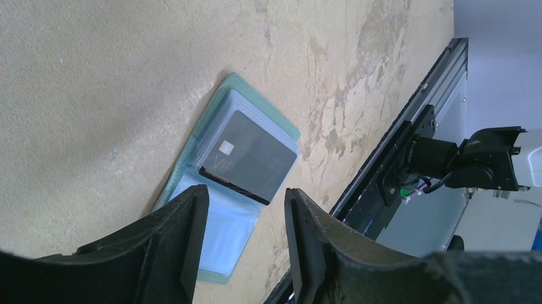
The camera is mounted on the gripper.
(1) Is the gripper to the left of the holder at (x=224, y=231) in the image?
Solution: No.
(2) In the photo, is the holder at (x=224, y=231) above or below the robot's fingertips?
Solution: Below.
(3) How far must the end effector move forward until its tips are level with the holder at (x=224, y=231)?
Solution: About 2.8 centimeters.
